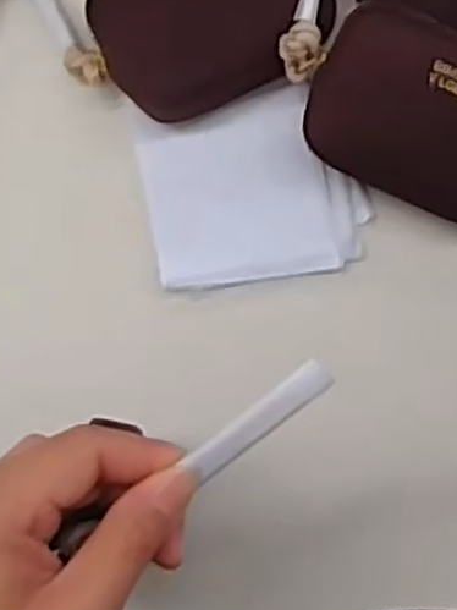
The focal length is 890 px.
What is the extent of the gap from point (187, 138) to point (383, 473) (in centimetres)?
20.7

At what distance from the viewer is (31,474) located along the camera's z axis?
27.5 cm

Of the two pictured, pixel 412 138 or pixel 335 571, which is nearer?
pixel 412 138

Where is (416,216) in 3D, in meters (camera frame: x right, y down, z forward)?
(0.100, -0.047, 0.469)

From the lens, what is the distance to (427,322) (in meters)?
0.476

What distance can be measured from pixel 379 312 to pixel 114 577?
0.240 meters

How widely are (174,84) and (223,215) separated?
70 millimetres

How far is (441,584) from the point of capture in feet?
1.540

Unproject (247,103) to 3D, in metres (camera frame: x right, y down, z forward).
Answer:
(0.010, -0.104, 0.462)

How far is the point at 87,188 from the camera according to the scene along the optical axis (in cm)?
46.9

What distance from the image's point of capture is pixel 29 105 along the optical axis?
47.2cm

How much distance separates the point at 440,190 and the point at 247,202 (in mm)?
99

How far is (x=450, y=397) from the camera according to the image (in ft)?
1.568

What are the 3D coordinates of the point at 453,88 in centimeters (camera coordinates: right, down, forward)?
(10.8, -10.4, 42.1)

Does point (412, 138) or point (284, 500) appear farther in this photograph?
point (284, 500)

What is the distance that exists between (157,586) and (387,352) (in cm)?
17.2

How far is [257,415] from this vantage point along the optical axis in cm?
29.4

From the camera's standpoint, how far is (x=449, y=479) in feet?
1.563

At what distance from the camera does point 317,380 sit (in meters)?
0.292

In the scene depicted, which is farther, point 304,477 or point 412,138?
point 304,477

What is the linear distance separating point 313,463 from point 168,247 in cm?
14.0
